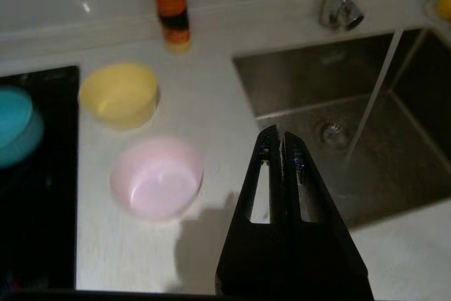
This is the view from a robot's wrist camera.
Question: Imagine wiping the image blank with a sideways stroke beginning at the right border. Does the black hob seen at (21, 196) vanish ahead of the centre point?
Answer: no

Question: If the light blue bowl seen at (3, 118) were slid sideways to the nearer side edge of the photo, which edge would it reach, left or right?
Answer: left

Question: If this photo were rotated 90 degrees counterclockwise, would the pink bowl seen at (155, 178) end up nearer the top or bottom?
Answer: bottom

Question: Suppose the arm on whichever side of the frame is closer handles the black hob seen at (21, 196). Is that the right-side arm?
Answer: no

